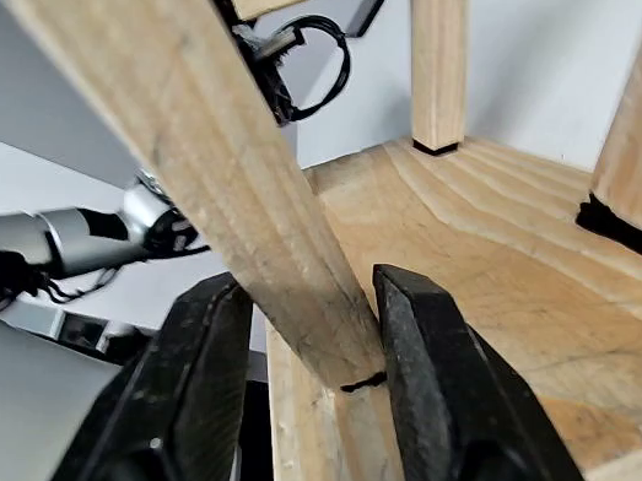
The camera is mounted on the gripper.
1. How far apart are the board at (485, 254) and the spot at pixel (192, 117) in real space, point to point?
About 128 millimetres.
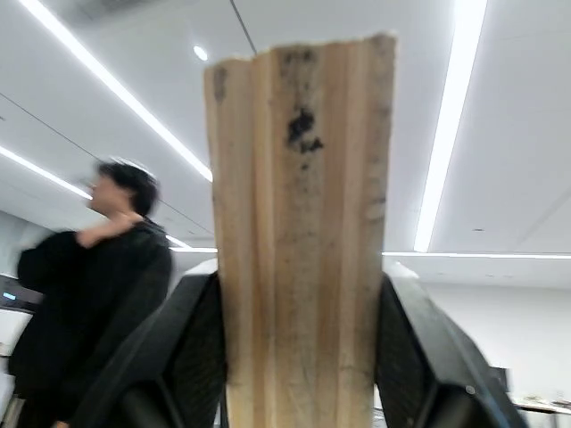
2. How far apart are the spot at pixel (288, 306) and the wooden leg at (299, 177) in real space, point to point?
About 35 millimetres.
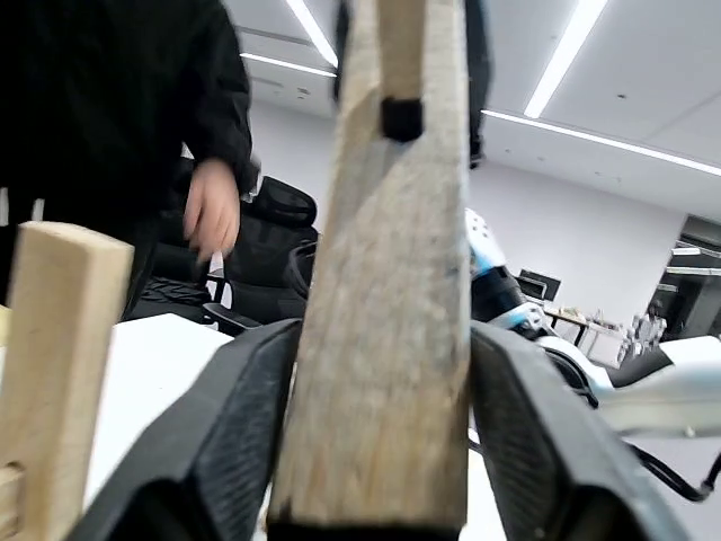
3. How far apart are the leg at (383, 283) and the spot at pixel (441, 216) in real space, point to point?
About 24 millimetres.
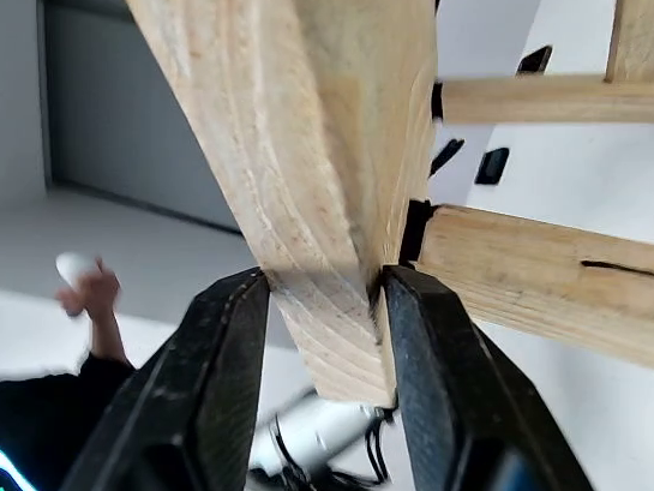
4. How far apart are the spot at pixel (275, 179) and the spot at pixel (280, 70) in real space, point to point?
About 19 millimetres.
